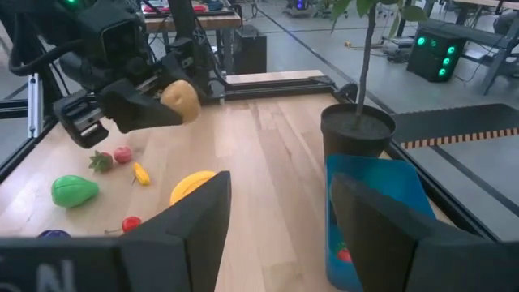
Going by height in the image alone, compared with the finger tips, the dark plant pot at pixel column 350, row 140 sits higher.
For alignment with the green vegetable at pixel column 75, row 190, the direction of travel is left.
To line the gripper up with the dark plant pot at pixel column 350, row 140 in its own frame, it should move 12.9 cm right and 8.0 cm down.
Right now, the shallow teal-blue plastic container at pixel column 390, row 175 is 36.2 cm from the gripper tips.
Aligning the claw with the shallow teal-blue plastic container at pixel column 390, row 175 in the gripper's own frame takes 19.7 cm right and 13.5 cm down.
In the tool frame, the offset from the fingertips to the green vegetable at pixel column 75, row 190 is 28.9 cm left, 14.8 cm down and 24.8 cm forward.
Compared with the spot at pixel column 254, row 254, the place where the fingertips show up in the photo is higher.
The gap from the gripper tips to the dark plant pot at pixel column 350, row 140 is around 31.8 cm.
